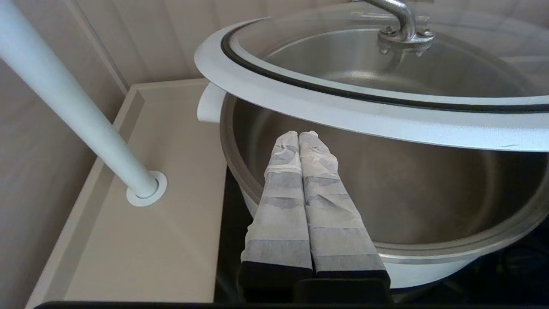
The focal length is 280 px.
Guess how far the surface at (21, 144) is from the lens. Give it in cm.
32.1 cm.

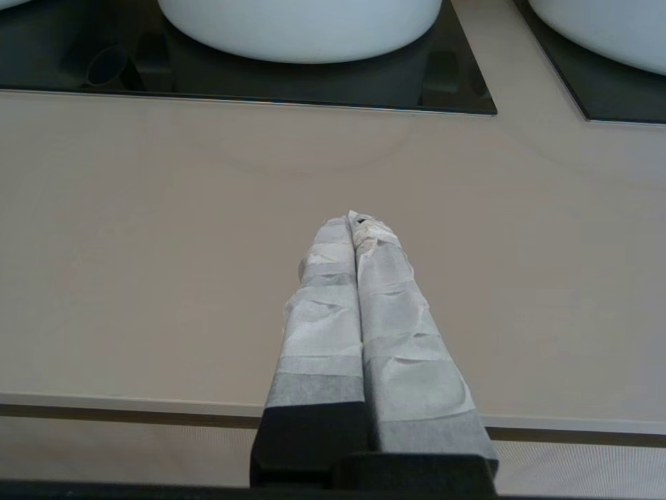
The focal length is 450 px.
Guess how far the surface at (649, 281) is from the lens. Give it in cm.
29.1 cm.

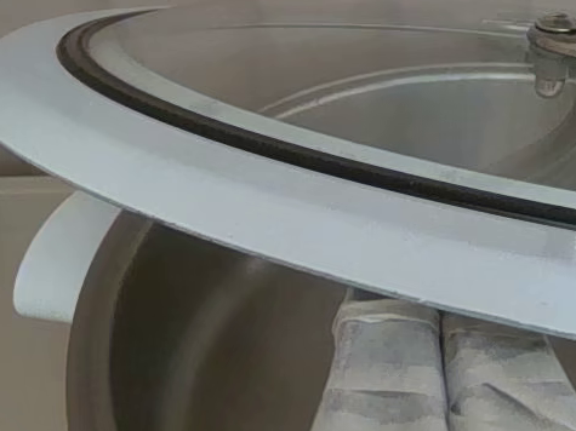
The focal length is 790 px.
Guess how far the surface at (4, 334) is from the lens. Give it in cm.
42.6 cm.

